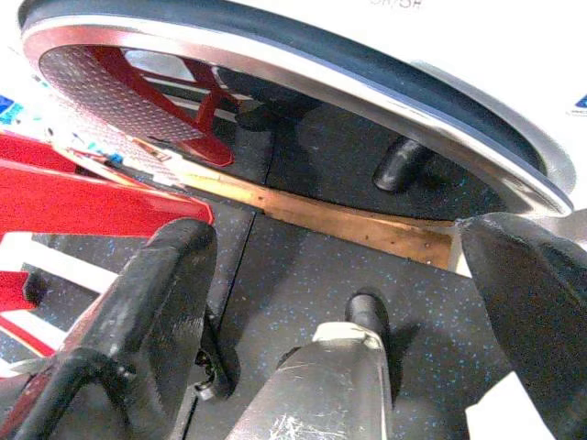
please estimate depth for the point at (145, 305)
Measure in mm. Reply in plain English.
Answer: 60 mm from the camera.
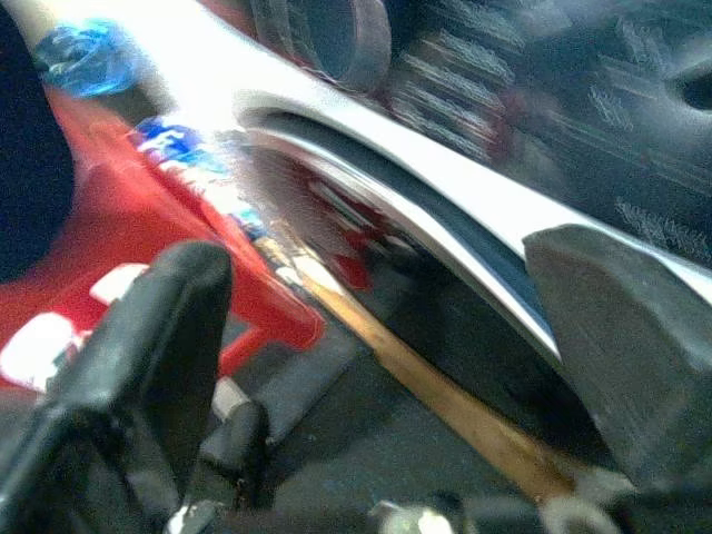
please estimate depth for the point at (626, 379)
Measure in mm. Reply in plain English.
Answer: 74 mm from the camera.
